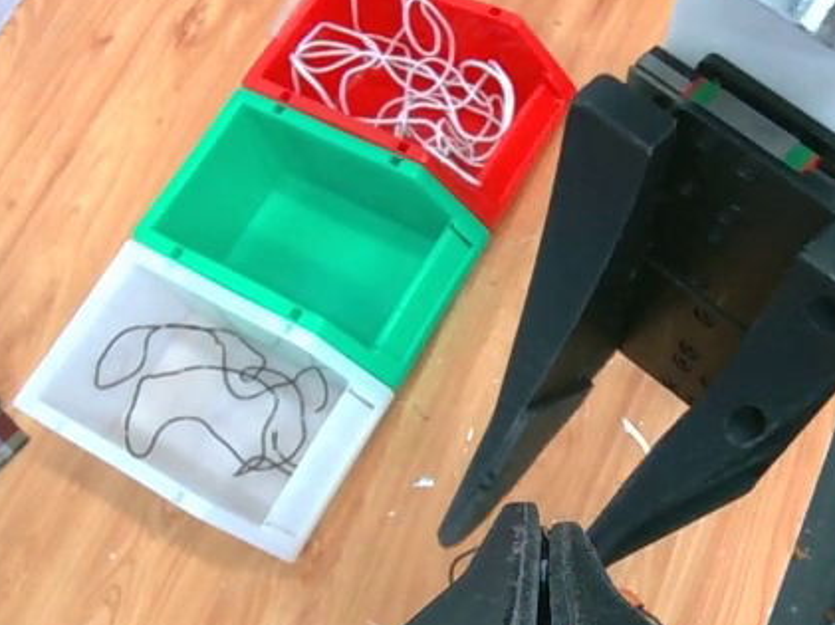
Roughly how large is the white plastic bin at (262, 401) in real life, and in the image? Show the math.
Actual size ~ 18.8 cm
Edge pixels: (73, 316), (343, 479)
Size in pixels = sqrt((343 - 73)**2 + (479 - 316)**2) = 315 px
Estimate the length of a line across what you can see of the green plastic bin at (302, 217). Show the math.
Actual size ~ 18.5 cm
Edge pixels: (192, 152), (449, 302)
Size in pixels = sqrt((449 - 192)**2 + (302 - 152)**2) = 298 px
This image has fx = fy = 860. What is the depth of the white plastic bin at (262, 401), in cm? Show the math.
Depth = focal length * actual size / size in pixels = 860 * 18.8 / 315 = 51.3 cm
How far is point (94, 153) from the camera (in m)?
0.633
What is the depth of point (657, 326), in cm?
21.8
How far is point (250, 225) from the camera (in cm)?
60.1
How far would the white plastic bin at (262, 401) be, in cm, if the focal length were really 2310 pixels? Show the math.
Depth = focal length * actual size / size in pixels = 2310 * 18.8 / 315 = 137.9 cm
